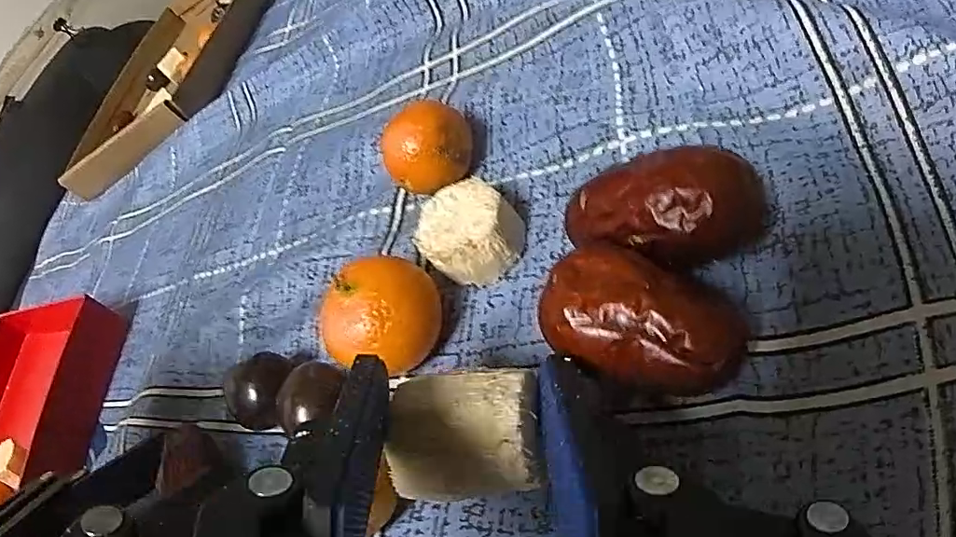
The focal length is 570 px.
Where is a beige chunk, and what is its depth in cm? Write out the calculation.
Position in the image: (467, 230)
Edge pixels: (436, 266), (504, 198)
Size in pixels = sqrt((504 - 436)^2 + (266 - 198)^2) = 96 px
Actual size: about 2.8 cm
Distance = focal length * actual size / size in pixels = 570 * 2.8 / 96 = 16.6 cm
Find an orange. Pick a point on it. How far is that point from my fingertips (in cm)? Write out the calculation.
Where the fingertips would meet: at (468, 378), depth: about 12.9 cm
Orange: at (380, 307), depth: about 15.2 cm
Ahead = object depth - fingertip depth = 15.2 - 12.9 = 2.3 cm
Right of the fingertips: about -2.4 cm
Down from the fingertips: about -1.3 cm
Total distance = sqrt(ahead^2 + right^2 + down^2) = sqrt(2.3^2 + (-2.4)^2 + (-1.3)^2) = 3.6 cm
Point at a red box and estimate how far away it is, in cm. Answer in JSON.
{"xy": [6, 403], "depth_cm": 34.9}
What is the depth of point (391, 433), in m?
0.113
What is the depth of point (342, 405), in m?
0.098
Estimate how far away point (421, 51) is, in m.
0.269
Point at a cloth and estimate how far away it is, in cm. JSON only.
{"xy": [908, 151], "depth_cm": 11.5}
